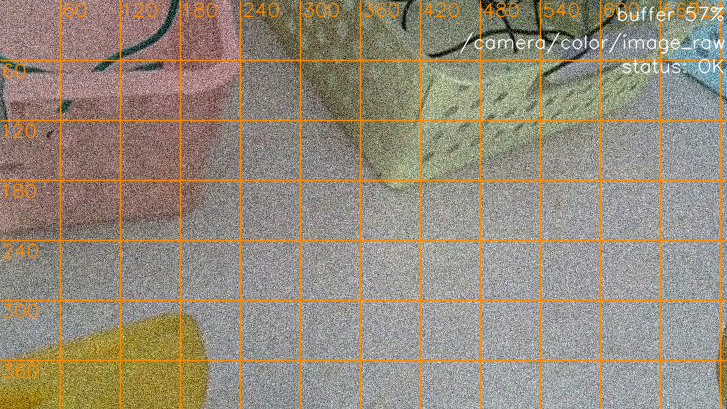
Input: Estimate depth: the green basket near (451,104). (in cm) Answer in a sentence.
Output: It's roughly 25.6 cm from the lens.
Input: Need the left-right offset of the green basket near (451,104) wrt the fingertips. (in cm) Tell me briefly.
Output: 0.3 cm to the left or so.
